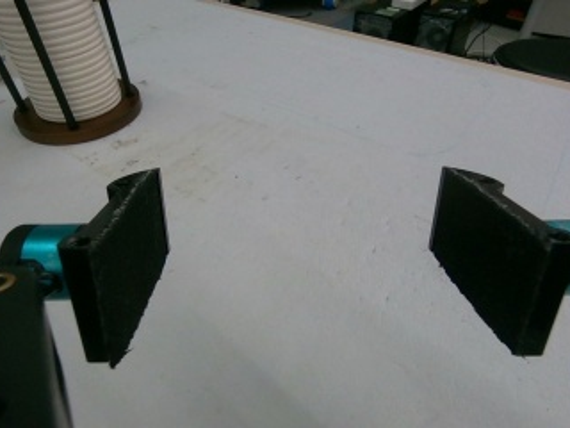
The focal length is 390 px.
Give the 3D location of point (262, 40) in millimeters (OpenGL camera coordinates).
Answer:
(-28, 218, -482)

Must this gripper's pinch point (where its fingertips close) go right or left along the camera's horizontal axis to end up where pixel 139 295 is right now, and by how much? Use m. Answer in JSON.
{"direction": "left", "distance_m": 0.039}

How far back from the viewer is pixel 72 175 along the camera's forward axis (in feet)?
0.910

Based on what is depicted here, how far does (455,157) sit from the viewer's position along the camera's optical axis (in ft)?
0.977

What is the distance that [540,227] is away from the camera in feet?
0.266

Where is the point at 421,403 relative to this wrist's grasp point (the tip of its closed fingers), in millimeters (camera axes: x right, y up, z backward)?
(53, -72, -52)

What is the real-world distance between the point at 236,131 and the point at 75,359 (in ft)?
0.689

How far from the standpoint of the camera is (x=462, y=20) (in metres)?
1.578

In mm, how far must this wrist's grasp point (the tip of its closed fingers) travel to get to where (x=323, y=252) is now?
116

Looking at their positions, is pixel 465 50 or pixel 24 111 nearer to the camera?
pixel 24 111

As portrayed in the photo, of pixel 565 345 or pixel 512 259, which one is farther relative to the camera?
pixel 565 345

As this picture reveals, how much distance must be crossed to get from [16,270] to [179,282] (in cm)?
14.4

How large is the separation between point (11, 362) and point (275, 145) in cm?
27.0

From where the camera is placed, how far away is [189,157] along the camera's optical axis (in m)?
0.295

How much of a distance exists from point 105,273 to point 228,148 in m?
0.238

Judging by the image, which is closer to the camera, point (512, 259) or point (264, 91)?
point (512, 259)

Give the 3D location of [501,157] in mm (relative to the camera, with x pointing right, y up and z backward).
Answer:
(163, 42, -298)

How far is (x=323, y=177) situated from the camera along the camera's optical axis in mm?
278

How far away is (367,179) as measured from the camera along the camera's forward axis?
0.911ft

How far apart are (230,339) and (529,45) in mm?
1171

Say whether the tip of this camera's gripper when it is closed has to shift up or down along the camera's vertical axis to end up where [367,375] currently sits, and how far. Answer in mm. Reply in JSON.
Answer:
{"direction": "down", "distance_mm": 63}

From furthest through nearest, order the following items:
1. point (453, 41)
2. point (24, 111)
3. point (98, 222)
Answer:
point (453, 41) > point (24, 111) > point (98, 222)

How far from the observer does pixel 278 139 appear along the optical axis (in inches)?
12.34

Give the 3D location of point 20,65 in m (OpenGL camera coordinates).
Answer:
(-0.202, 0.114, -0.284)

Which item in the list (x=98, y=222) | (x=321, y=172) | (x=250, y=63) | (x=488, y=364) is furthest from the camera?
(x=250, y=63)

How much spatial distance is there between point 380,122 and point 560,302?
276 mm

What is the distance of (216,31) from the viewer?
0.509 metres
